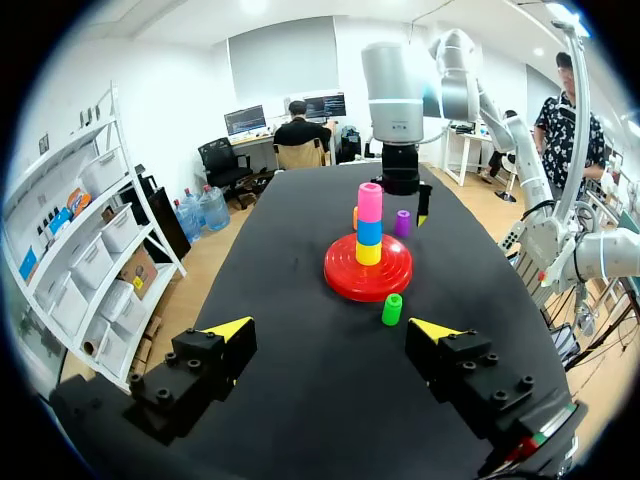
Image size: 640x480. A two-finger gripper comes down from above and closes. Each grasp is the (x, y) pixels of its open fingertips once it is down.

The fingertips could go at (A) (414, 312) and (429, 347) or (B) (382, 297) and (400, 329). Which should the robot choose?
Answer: B

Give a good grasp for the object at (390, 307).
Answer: [[376, 309], [405, 315]]

